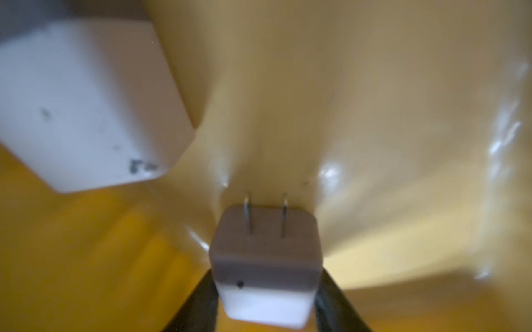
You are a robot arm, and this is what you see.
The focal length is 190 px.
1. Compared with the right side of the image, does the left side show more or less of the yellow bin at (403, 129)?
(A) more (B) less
B
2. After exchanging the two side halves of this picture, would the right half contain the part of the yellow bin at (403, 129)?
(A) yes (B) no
B
